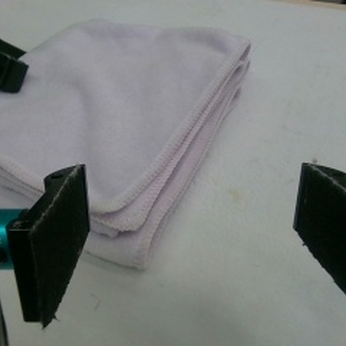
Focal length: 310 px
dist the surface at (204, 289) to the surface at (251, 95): 168 millimeters
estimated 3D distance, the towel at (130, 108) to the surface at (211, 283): 115 millimeters
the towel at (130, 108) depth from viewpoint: 200 millimeters
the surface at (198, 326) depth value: 142 millimeters
